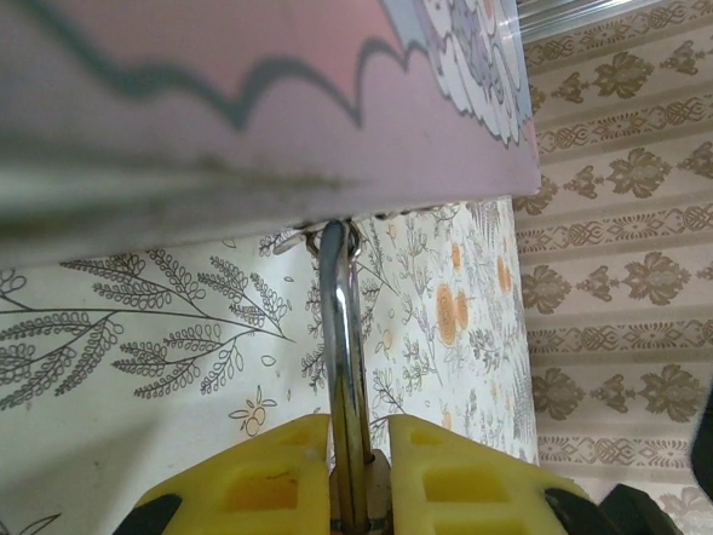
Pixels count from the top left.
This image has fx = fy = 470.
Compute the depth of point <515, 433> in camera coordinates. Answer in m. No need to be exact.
about 0.46 m
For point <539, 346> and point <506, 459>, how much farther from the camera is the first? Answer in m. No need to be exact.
about 0.57 m
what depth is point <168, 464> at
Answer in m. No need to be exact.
about 0.10 m
